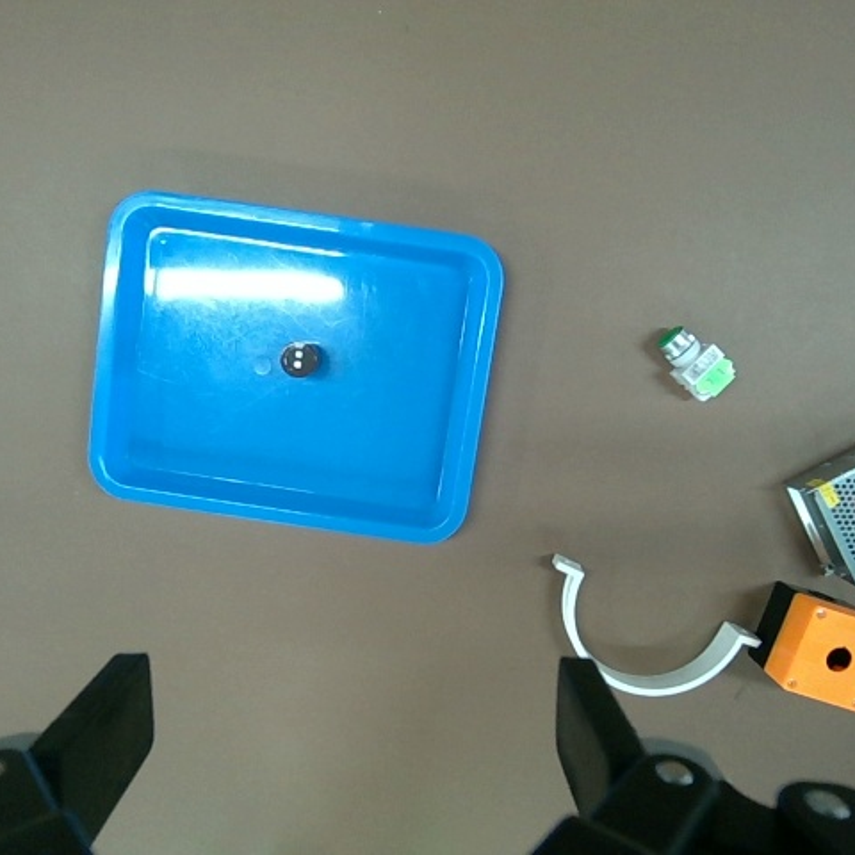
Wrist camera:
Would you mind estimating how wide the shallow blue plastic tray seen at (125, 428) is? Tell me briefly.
It's about 33.4 cm across.
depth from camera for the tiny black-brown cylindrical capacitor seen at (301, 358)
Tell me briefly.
56.6 cm from the camera.
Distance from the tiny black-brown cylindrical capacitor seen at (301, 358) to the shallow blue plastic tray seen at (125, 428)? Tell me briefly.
About 18.2 cm, straight-line.
